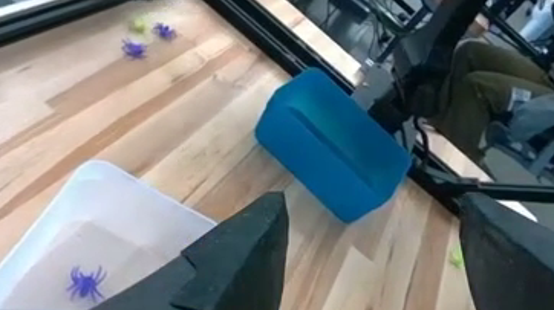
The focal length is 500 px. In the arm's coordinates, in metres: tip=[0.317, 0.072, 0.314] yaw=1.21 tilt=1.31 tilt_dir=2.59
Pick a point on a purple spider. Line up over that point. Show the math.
Purple spider: at (83, 289)
Going straight down, the gripper lands: below the image
Error right in the image ≈ -0.031 m
Error up in the image ≈ 0.147 m
Image right, in the arm's axes = (cos(yaw), sin(yaw)) = (cos(1.21), sin(1.21)) = (0.353, 0.936)
Image up, in the arm's axes = (-sin(yaw), cos(yaw)) = (-0.936, 0.353)
Move = error right × image right + error up × image up = -0.031 × (0.353, 0.936) + 0.147 × (-0.936, 0.353) = (-0.149, 0.023) m
Target = tip + move = (0.317, 0.072) + (-0.149, 0.023) = (0.168, 0.095) m
Distance to move = √((-0.149)² + 0.023²) = 0.151 m
Lined up to begin with (within 0.02 m)? 0.151 ≥ 0.02, so no
